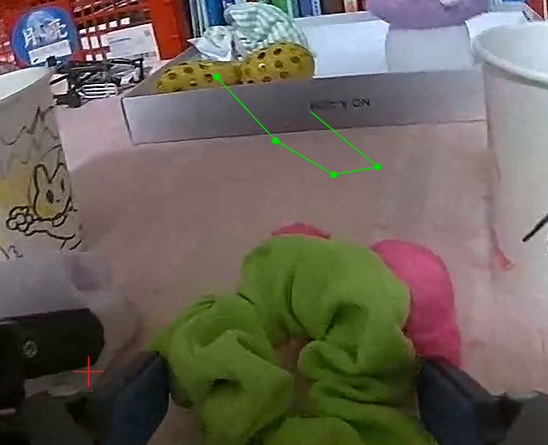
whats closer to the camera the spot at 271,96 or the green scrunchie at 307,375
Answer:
green scrunchie at 307,375
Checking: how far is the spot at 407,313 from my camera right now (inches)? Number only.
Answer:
5.2
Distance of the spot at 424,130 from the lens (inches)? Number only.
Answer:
13.6
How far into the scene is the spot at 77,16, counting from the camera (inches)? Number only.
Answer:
24.8
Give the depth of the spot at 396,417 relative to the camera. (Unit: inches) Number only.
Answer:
4.8
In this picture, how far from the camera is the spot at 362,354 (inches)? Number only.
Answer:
4.9
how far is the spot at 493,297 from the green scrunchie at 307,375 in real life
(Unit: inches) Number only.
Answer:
4.1
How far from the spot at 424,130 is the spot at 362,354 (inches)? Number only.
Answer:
9.7
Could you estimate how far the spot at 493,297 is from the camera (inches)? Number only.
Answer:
8.1
